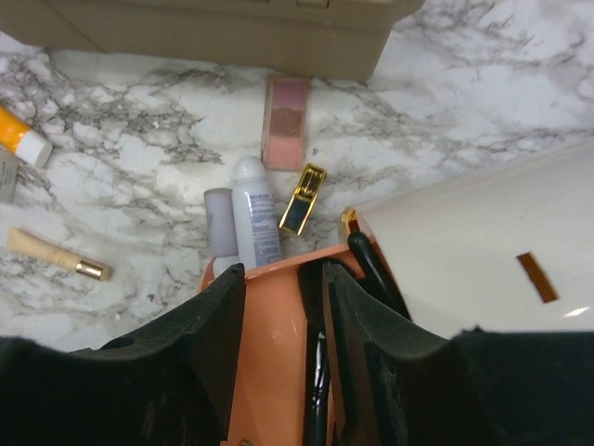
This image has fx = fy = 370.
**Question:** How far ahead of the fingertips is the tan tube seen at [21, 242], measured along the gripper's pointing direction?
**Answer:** 17.6 cm.

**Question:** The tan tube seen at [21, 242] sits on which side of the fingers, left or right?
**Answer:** Left.

